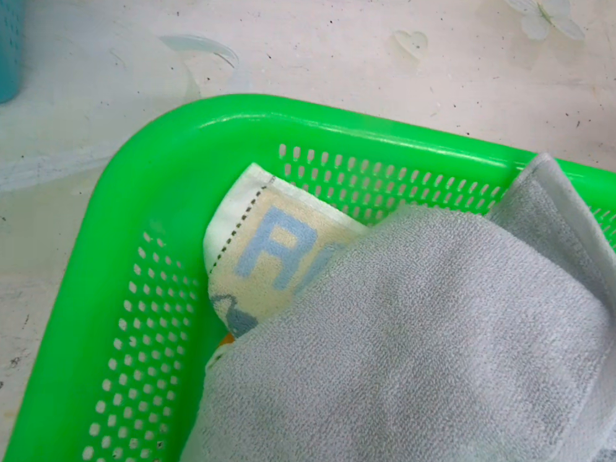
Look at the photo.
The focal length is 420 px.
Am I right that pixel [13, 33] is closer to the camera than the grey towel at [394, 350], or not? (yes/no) no
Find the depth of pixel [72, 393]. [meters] 0.151 m
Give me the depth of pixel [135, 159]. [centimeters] 19.4 cm
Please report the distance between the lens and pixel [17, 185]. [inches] 11.4 in
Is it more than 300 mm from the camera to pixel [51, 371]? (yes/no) no
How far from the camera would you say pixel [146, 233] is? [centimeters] 19.5 cm
